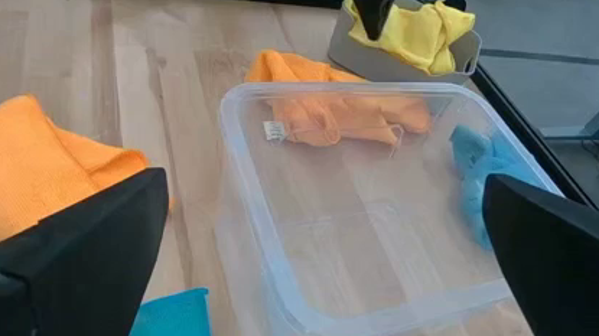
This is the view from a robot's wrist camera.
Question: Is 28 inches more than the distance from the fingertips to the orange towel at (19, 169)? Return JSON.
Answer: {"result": true}

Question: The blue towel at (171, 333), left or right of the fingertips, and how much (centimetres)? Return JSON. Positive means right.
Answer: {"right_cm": -9.3}

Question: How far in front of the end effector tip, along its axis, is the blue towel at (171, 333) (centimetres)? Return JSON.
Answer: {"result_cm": 15.7}

